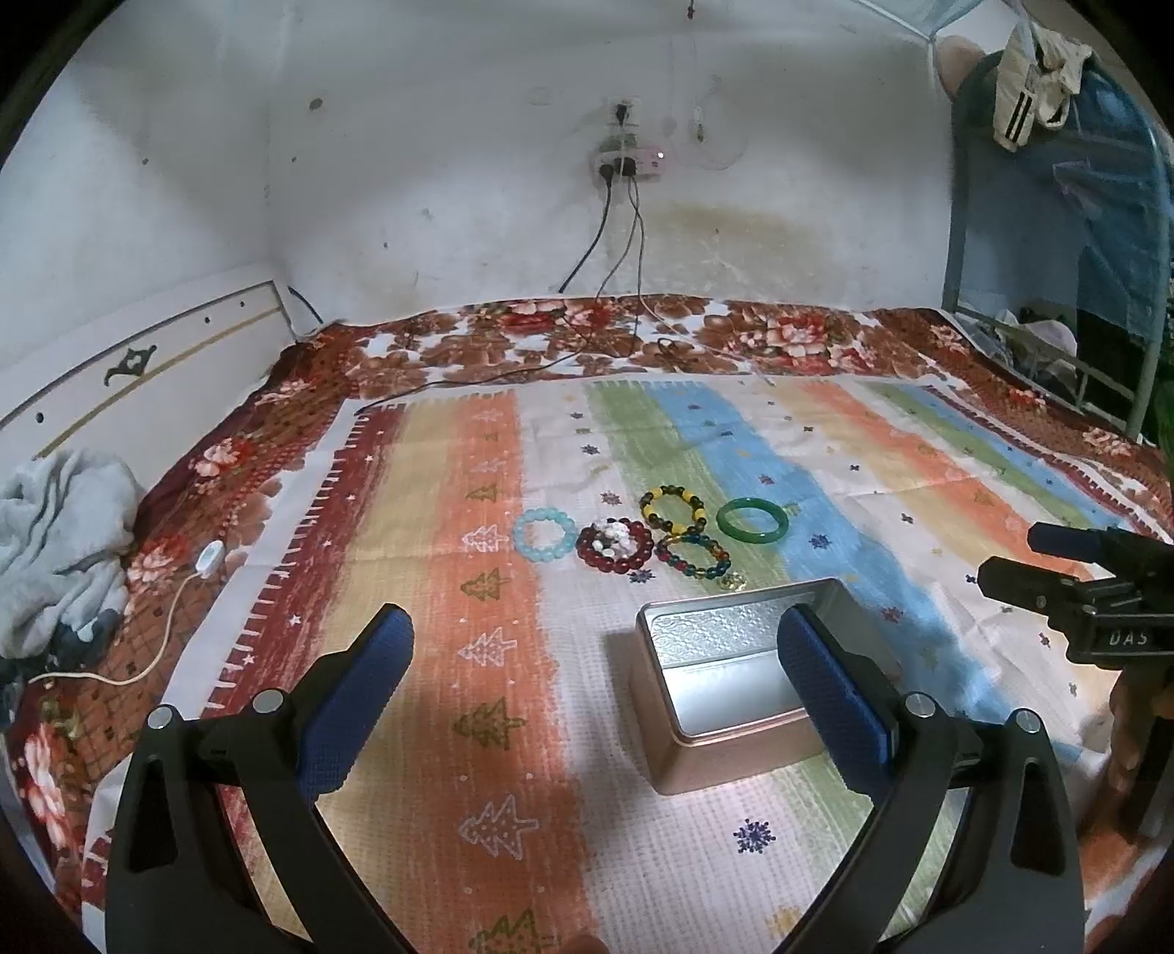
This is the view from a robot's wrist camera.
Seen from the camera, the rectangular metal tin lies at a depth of 238 mm.
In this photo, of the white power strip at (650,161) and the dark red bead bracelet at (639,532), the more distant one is the white power strip.
